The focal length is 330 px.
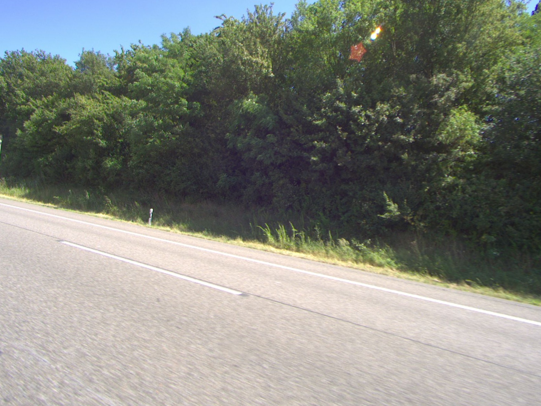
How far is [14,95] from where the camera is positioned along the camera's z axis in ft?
127

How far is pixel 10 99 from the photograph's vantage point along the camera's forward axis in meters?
37.8

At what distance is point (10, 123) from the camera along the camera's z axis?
39650 millimetres

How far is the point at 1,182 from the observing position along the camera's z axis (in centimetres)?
1755

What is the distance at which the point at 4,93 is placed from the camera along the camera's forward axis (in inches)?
1481

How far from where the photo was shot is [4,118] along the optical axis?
4383cm

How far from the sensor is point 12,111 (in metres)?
39.6

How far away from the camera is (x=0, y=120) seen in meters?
37.5

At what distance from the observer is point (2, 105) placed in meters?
37.9
